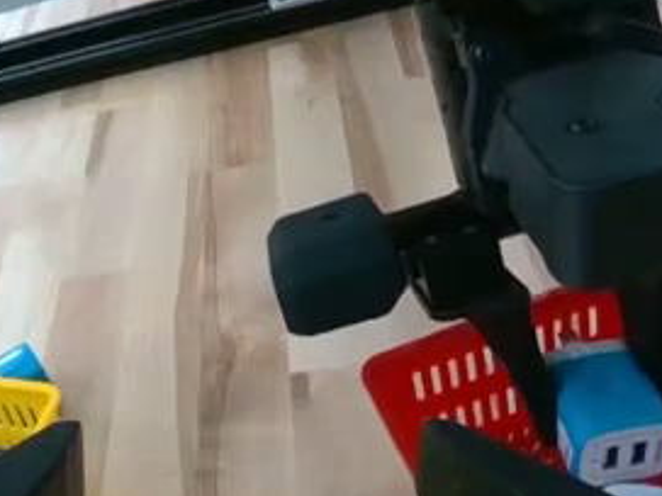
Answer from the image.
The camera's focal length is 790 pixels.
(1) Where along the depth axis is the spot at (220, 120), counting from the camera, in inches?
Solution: 21.0
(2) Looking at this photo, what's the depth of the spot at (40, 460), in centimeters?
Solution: 8.4
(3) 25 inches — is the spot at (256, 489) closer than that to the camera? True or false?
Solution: true
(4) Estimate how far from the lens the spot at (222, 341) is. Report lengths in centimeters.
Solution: 38.9
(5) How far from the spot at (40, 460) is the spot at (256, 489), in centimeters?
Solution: 25.2
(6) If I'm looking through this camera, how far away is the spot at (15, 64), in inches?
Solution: 25.0
